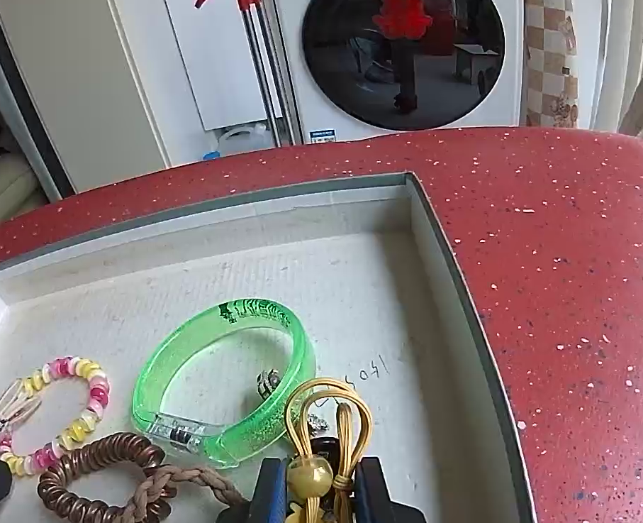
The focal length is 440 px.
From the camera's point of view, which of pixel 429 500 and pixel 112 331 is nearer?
pixel 429 500

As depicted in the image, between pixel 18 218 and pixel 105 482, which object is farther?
pixel 18 218

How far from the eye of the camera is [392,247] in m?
0.23

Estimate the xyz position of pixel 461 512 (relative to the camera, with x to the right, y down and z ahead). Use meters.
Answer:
(0.046, 0.078, 0.118)

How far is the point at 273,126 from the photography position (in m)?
0.96

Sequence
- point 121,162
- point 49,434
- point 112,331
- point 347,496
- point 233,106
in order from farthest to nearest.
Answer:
1. point 233,106
2. point 121,162
3. point 112,331
4. point 49,434
5. point 347,496

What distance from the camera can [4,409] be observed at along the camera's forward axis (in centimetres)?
16.8

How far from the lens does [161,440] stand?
13.4cm

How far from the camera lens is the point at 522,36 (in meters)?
0.95

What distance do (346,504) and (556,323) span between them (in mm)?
133

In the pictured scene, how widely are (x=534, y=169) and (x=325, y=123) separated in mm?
906

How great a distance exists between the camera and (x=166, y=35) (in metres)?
0.95

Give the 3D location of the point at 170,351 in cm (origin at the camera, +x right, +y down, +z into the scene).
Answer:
(-6.5, 3.7, 17.7)

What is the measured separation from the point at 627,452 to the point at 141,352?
0.723 feet

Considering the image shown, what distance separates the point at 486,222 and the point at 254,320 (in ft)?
0.48

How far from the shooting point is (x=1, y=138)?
1006mm

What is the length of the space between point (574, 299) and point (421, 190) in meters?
0.09

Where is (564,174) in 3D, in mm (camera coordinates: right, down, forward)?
(174, -72, 279)

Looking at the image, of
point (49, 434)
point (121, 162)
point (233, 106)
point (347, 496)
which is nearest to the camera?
point (347, 496)

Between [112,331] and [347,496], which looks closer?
[347,496]

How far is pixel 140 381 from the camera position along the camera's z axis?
0.16 metres

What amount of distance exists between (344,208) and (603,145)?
25.6 centimetres

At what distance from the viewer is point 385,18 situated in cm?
93.8
